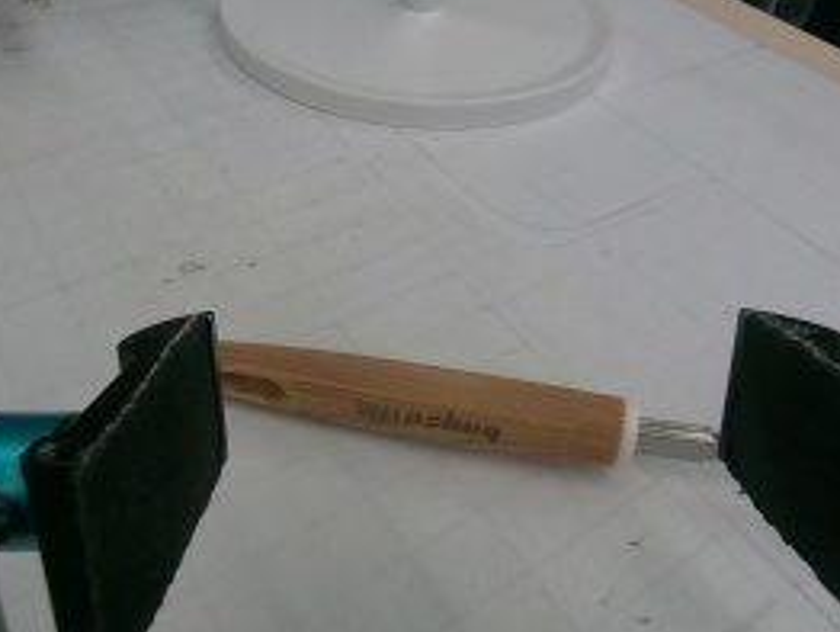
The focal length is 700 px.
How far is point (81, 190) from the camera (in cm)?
26.1
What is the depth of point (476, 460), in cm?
18.8
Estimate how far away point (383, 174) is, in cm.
27.7
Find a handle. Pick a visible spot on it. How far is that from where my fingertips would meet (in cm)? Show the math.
Where the fingertips would meet: pixel (455, 367), depth ≈ 11.2 cm
Handle: pixel (418, 402), depth ≈ 18.4 cm
Forward = object depth - fingertip depth = 18.4 - 11.2 = 7.2 cm
Right of the fingertips ≈ -0.4 cm
Down from the fingertips ≈ 1.4 cm
Straight-line distance = √(forward² + right² + down²) = √(7.2² + (-0.4)² + 1.4²) = 7.3 cm
